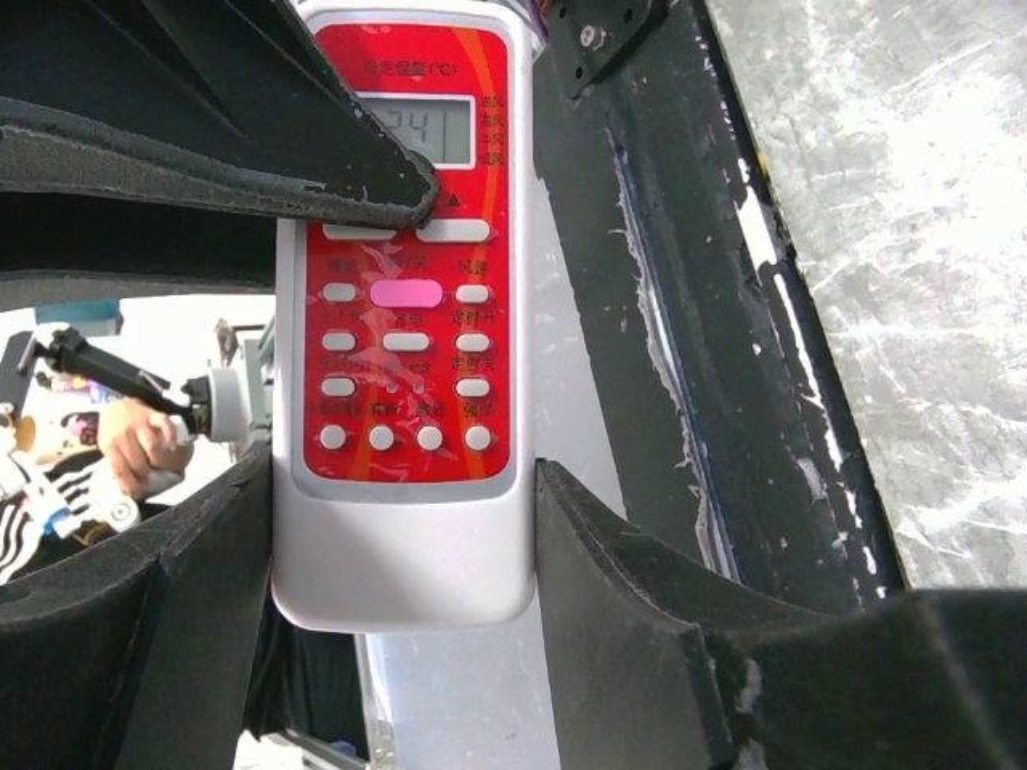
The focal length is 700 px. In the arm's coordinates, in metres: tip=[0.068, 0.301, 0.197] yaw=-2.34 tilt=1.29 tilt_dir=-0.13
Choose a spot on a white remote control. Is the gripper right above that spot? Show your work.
White remote control: at (403, 424)
Where the gripper would land: (919, 439)
Gap right in the image ~ 0.011 m (measured in the arm's xy plane; from this camera angle, the point appears left of the landing spot)
Gap up in the image ~ 0.010 m
Image right, in the arm's axes = (cos(yaw), sin(yaw)) = (cos(-2.34), sin(-2.34)) = (-0.696, -0.718)
Image up, in the arm's axes = (-sin(yaw), cos(yaw)) = (0.718, -0.696)
Move = gap right * image right + gap up * image up = 0.011 * (-0.696, -0.718) + 0.010 * (0.718, -0.696) = (0.000, -0.015) m
Goal = tip + move = (0.068, 0.301) + (0.000, -0.015) = (0.068, 0.286) m
Length of the move = sqrt(0.000**2 + (-0.015)**2) = 0.015 m
Lined up (within 0.02 m)? 0.015 < 0.02, so yes
